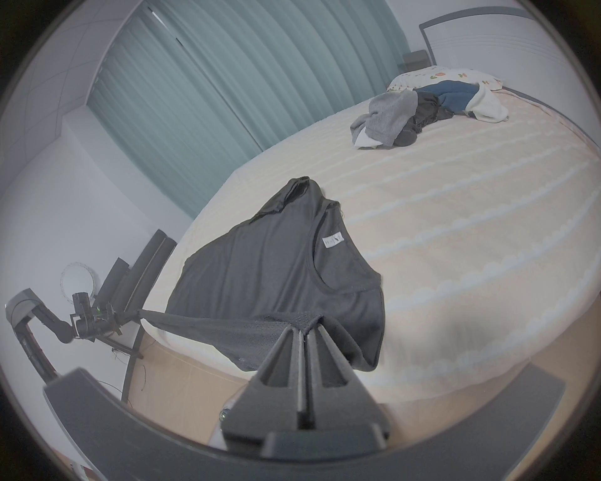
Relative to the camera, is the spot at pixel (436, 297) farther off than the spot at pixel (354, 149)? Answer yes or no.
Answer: No.
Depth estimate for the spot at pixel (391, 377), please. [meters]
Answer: Close to 0.117 m.
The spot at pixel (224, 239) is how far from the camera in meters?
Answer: Somewhere near 0.481 m.
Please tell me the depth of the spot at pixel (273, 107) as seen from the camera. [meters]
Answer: The depth is 1.191 m.
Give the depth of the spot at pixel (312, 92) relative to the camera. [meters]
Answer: That's 1.077 m.
